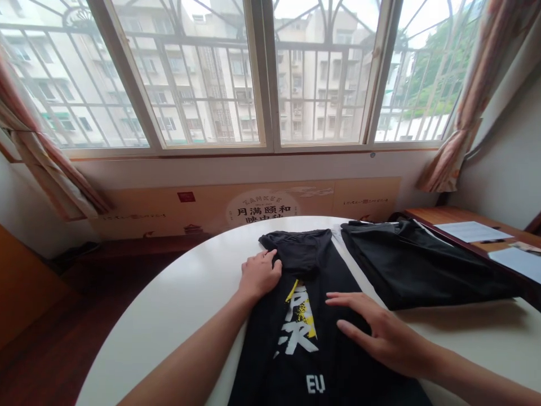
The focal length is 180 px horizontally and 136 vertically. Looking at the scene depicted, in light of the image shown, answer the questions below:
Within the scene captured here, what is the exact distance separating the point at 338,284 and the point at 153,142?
4.537 feet

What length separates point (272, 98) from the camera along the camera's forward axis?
1.10 meters

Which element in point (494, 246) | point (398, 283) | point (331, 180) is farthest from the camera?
point (331, 180)

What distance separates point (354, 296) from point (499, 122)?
1761 mm

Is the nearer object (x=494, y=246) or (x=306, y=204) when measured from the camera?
(x=494, y=246)

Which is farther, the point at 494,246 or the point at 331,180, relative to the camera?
the point at 331,180

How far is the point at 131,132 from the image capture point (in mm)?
1609

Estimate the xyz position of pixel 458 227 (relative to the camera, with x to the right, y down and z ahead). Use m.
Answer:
(1.143, 0.200, 0.976)

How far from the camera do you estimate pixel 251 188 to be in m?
1.37

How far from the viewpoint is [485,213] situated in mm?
1159

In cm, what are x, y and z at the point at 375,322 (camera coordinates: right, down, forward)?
(14.7, 22.3, 23.6)

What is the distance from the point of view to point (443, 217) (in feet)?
3.79

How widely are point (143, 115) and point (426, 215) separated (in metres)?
2.00

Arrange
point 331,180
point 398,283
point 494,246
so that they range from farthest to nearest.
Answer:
1. point 331,180
2. point 494,246
3. point 398,283

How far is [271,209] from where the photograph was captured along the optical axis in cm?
147.4

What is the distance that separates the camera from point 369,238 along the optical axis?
465 mm

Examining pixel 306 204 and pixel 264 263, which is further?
pixel 306 204

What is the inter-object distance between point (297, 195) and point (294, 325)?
1.18 m

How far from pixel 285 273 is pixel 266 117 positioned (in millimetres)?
1202

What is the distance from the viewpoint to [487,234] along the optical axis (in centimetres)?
89.4

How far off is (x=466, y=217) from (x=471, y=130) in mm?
810

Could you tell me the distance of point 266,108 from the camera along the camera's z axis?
1139 mm

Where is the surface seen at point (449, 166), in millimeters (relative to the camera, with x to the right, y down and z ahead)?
(1372, -373, 1241)
